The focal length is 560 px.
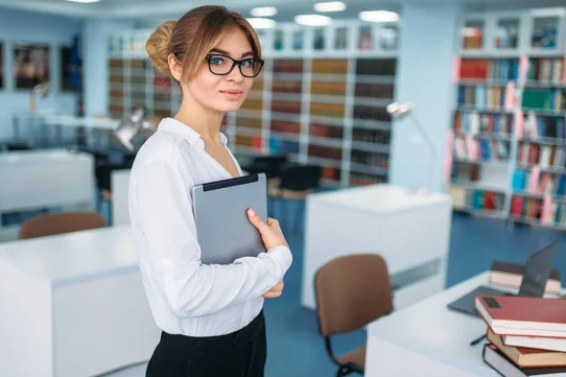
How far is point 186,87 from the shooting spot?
1.19 metres

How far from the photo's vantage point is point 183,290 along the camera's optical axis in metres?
1.05

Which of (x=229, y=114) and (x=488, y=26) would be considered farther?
(x=229, y=114)

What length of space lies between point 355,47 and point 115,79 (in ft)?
20.6

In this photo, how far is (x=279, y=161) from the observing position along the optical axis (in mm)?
7519

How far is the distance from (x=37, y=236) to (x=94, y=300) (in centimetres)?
97

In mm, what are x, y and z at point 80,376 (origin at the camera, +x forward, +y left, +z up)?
(2236, 805, -749)

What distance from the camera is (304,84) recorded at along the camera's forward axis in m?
9.52

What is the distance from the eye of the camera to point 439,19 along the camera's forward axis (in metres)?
7.42

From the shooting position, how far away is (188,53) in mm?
1119

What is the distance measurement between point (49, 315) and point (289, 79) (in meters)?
8.04

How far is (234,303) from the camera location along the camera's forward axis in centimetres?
117

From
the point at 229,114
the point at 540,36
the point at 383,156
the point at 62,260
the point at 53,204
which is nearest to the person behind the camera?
the point at 62,260

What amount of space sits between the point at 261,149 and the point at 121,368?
26.1ft

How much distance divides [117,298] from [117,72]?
36.8 feet

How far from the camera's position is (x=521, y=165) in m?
7.14

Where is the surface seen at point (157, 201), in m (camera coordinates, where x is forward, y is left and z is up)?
(1.05, 0.24, -0.02)

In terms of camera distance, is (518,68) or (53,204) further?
(518,68)

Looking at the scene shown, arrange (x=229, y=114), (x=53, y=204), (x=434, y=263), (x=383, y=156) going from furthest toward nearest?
(x=229, y=114) > (x=383, y=156) > (x=53, y=204) > (x=434, y=263)

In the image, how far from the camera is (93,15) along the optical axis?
11.4m

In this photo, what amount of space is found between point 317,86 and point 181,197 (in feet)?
27.8

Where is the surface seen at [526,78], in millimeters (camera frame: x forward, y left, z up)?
(6919, -3021, 1359)

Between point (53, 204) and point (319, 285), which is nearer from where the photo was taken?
point (319, 285)
